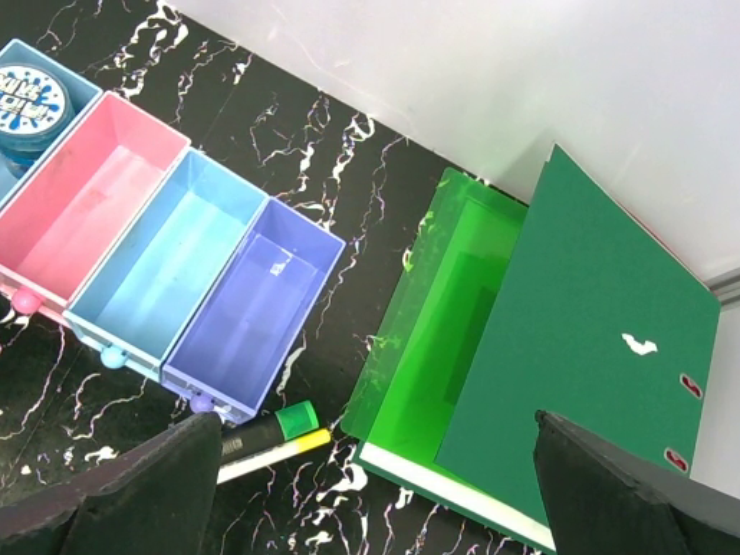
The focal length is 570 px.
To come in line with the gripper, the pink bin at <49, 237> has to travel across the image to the right.
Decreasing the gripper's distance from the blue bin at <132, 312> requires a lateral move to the left.
